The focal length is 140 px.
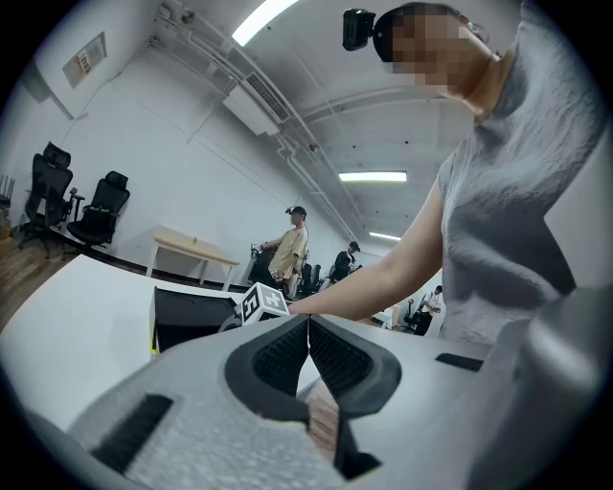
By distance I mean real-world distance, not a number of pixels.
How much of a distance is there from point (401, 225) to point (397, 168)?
2.787 m

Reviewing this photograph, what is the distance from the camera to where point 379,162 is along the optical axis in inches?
102.17

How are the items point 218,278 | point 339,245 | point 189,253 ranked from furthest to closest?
1. point 339,245
2. point 218,278
3. point 189,253

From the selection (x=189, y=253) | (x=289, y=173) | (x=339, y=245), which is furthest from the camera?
(x=339, y=245)

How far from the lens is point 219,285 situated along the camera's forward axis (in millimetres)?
2454

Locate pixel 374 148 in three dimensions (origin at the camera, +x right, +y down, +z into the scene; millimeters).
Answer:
(1269, -1878, 2320)

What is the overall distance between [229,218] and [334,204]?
3.116 m

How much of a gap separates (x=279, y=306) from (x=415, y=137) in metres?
2.955

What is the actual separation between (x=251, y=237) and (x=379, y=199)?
3.631 meters

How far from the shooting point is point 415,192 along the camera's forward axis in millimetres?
2932

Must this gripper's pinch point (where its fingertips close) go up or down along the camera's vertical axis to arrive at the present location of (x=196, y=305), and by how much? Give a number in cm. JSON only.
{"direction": "down", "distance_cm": 8.4}

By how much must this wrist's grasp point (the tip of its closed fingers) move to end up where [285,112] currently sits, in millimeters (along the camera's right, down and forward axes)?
(-312, -1939, 1475)

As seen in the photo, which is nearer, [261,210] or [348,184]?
[261,210]

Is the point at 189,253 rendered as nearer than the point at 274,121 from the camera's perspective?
Yes

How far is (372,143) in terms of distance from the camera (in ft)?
7.228

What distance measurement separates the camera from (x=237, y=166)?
2118 millimetres

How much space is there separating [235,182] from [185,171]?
0.813m

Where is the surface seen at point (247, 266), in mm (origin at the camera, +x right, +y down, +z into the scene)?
(-1212, 403, 2784)

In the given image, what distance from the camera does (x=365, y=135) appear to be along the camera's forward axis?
2.099 metres

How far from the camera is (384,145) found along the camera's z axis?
7.062 feet

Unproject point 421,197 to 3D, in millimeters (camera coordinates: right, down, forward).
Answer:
(2843, -1225, 2956)

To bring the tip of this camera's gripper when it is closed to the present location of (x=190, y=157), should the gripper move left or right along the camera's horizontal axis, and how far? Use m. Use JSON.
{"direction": "left", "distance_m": 1.671}

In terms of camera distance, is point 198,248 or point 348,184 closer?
point 198,248

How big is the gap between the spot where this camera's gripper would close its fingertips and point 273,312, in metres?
0.132

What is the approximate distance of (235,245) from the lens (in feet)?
8.120

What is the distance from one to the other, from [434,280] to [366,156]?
447.4 centimetres

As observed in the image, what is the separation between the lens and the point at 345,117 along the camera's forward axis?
185.2 cm
